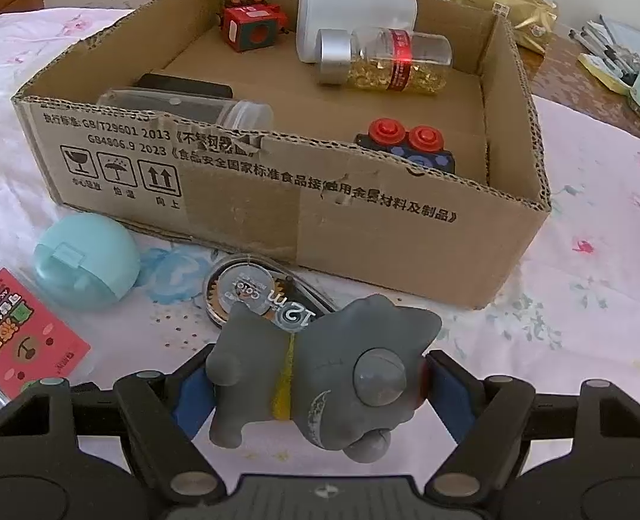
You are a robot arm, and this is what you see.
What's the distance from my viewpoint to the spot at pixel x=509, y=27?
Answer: 28.6 centimetres
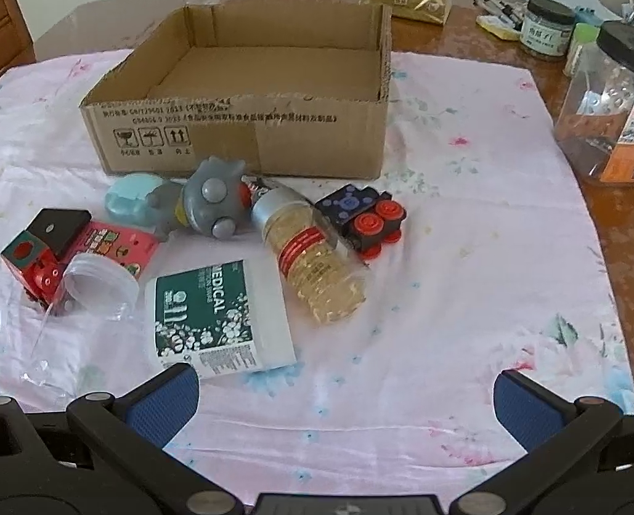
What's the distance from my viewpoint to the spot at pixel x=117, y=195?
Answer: 33.9 centimetres
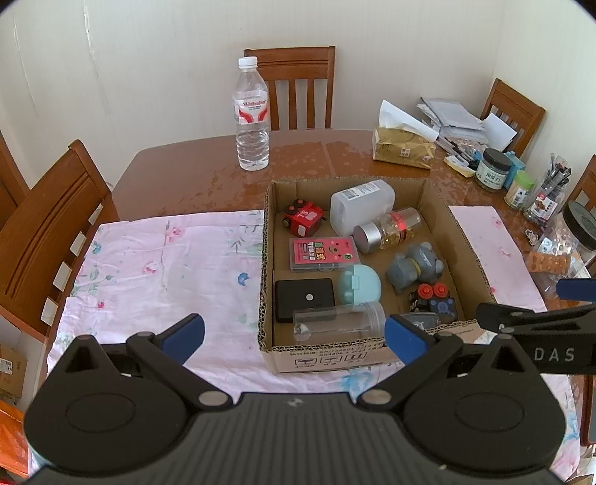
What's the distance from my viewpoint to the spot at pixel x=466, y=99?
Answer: 113.9 centimetres
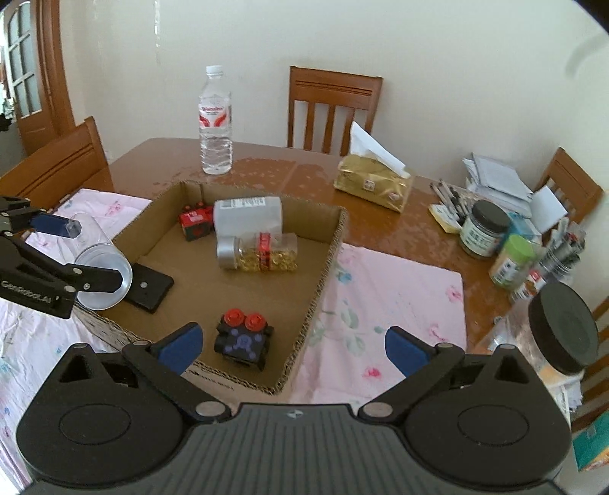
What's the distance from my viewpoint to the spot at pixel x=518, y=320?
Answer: 20.3 centimetres
